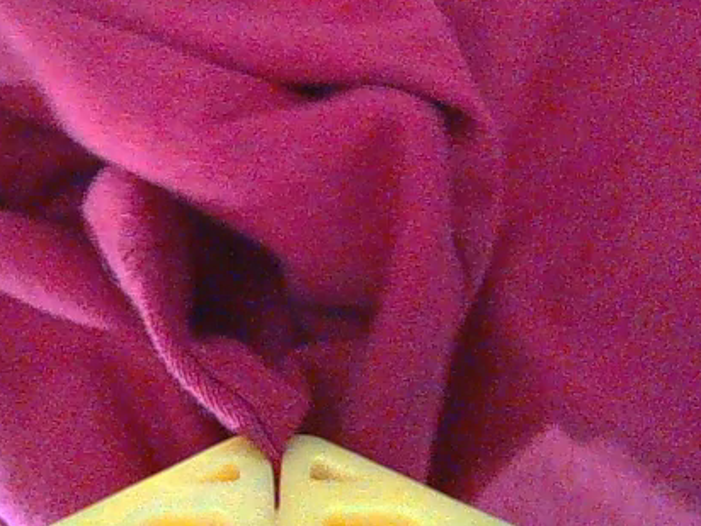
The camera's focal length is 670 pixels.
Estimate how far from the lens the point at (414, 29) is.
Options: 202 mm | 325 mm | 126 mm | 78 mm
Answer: 126 mm
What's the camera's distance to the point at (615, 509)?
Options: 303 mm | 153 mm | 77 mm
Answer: 153 mm
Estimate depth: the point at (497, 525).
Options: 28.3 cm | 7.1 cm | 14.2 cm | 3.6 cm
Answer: 7.1 cm
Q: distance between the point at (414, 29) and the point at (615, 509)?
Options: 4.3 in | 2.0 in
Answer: 4.3 in
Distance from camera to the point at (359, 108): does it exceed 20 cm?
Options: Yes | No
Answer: No
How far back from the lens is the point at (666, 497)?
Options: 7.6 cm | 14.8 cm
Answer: 14.8 cm
